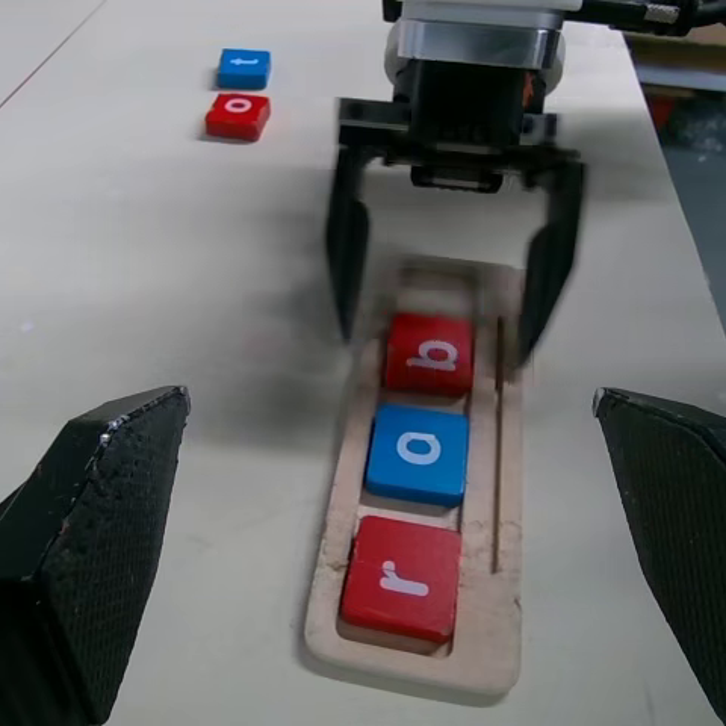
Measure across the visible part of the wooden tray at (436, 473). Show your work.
Real size ≈ 6.1 cm
Endpoints: (338, 461), (521, 484)
Apparent size = sqrt((521 - 338)^2 + (484 - 461)^2) = 184 px
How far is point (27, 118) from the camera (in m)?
0.348
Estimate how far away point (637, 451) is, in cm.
9.1
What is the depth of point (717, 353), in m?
0.241
